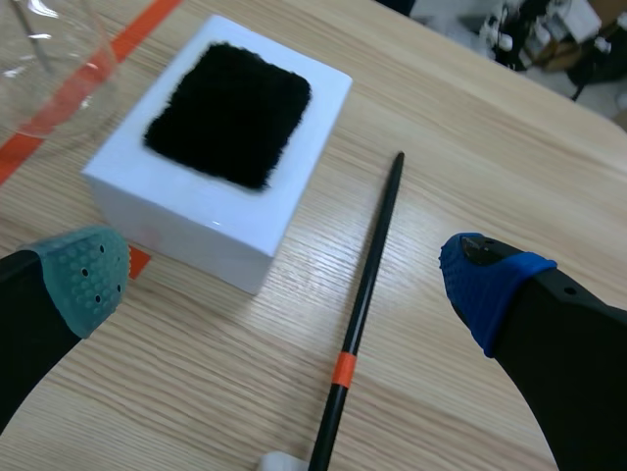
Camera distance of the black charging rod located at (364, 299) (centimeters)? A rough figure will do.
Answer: 27 centimeters
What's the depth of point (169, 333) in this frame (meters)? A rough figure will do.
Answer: 0.25 meters
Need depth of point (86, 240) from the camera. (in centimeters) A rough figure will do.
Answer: 9 centimeters
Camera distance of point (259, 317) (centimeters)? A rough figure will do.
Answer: 27 centimeters
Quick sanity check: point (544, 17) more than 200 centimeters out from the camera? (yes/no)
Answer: no
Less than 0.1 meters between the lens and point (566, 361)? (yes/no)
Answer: yes
